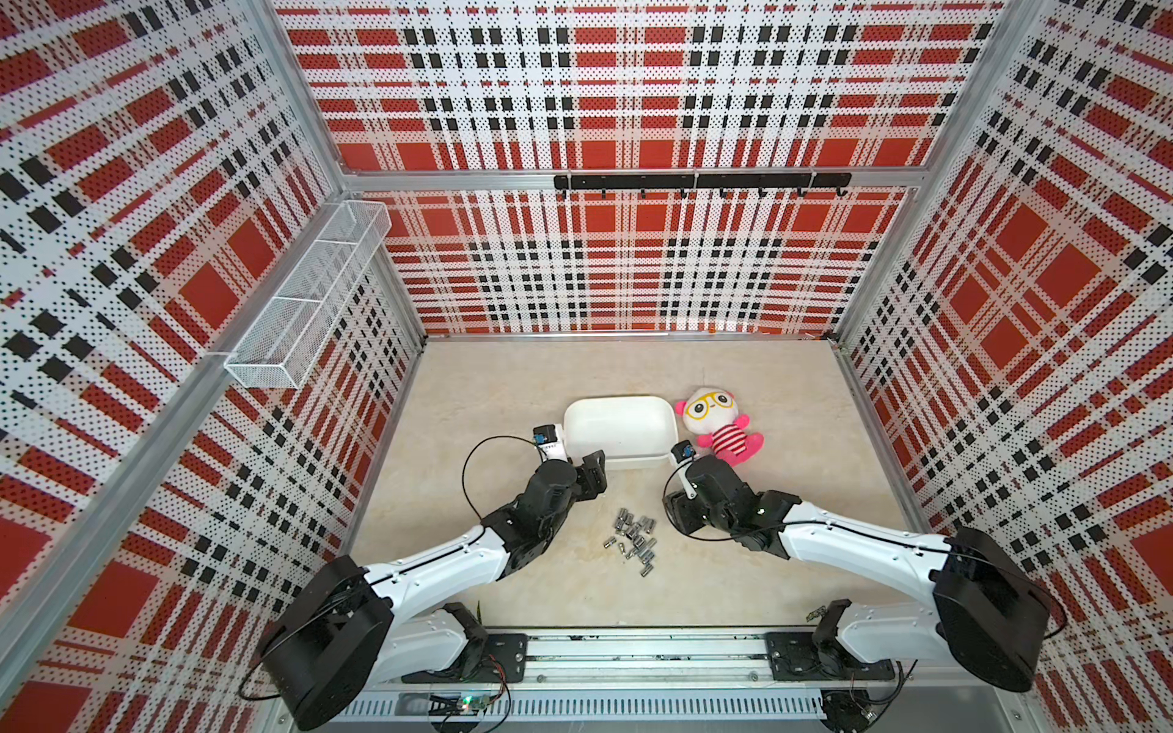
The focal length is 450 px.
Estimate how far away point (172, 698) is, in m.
0.57
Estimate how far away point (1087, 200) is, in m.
0.63
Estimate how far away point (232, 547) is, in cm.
66.3
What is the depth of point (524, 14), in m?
0.72
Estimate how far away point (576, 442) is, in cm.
101.9
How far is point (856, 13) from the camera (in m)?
0.72
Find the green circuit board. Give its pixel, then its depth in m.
(468, 705), 0.700 m
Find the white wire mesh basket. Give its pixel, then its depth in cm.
(275, 349), 69.4 cm
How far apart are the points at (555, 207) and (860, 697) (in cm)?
106.9
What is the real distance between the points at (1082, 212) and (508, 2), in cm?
91.0
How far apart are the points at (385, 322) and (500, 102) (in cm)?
60.3
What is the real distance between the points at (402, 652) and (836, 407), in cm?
100.5
